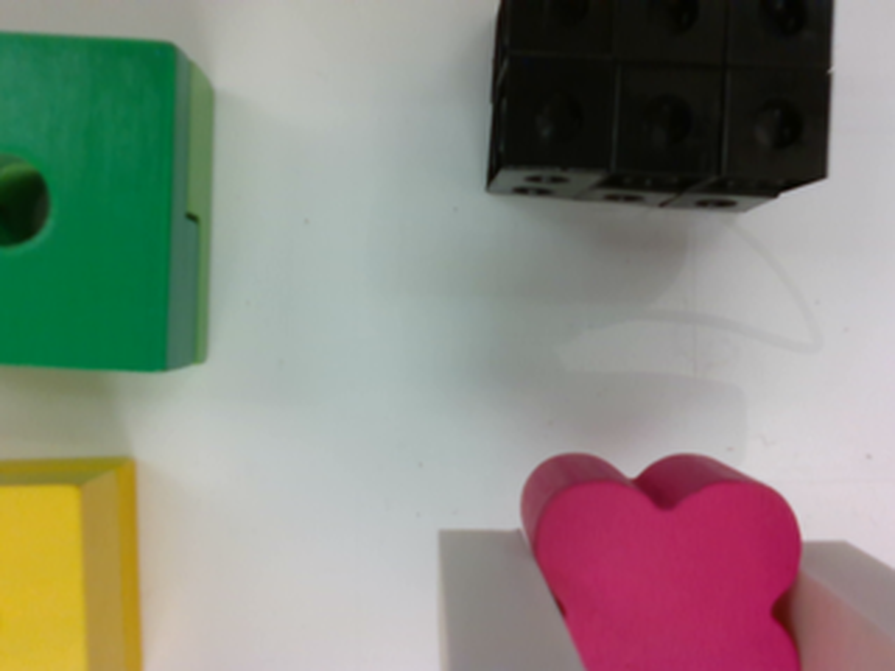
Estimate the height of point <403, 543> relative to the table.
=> 0.0 in
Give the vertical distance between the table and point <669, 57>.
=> 1.5 in
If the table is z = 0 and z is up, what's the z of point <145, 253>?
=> 1.1 in
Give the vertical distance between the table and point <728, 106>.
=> 1.5 in
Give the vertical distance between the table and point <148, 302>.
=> 1.1 in
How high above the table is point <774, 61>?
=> 1.5 in
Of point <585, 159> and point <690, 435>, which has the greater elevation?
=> point <585, 159>
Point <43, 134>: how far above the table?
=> 1.1 in
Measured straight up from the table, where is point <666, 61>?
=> 1.5 in
